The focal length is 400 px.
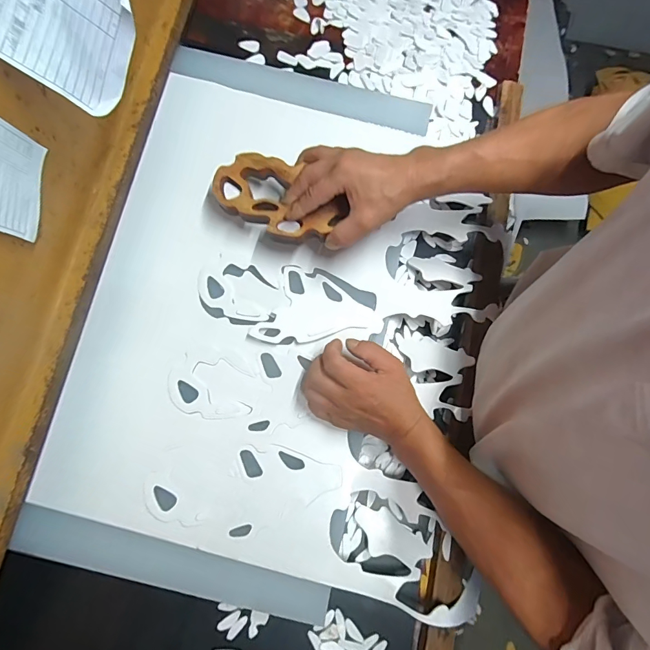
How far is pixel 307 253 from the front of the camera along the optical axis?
1.745 feet

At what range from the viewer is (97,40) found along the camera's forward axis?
0.297 meters

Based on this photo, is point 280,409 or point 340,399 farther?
point 280,409

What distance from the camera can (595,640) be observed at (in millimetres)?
282

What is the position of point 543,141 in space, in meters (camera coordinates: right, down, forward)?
(0.211, -0.177, 0.385)

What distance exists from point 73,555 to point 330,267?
0.452 m

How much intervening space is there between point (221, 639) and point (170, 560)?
11.2cm

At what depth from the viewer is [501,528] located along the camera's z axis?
362mm

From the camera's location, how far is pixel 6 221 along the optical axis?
1.145ft

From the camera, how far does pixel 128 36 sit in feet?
0.953

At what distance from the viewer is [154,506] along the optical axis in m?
0.460

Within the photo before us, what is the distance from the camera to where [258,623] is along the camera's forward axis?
1.527 feet

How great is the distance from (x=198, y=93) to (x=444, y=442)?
60.0cm

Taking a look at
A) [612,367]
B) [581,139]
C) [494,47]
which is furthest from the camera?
[494,47]

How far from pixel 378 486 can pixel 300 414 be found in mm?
126

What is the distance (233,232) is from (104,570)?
431 mm

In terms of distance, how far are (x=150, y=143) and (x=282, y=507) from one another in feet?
1.938

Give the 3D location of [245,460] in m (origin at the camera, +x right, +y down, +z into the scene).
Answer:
(-0.096, 0.162, 0.477)

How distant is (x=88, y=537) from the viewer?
0.451 m

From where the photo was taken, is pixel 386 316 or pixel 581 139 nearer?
pixel 581 139

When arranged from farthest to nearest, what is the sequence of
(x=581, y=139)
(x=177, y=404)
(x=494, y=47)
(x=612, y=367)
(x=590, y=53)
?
1. (x=590, y=53)
2. (x=494, y=47)
3. (x=177, y=404)
4. (x=581, y=139)
5. (x=612, y=367)

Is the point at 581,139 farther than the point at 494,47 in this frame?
No

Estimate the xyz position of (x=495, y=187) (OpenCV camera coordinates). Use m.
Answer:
(0.179, -0.145, 0.417)
